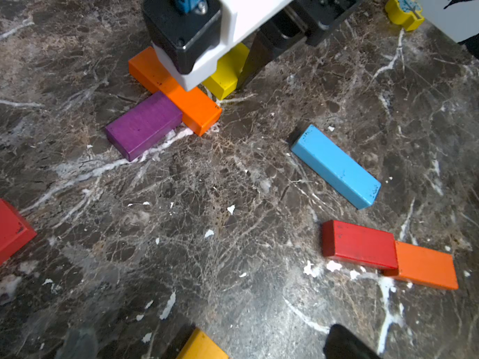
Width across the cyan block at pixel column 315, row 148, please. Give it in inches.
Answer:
about 1.3 in
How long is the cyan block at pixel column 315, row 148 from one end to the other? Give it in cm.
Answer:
about 8.7 cm
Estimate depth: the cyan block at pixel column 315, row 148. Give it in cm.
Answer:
about 22.0 cm
